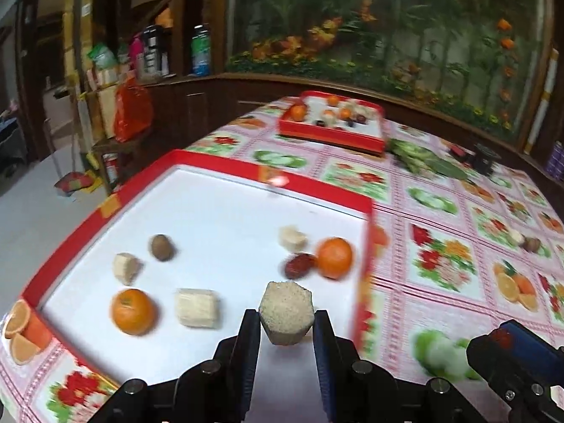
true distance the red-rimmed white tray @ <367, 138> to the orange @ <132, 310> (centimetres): 42
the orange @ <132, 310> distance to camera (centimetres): 15
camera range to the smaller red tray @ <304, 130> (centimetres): 43
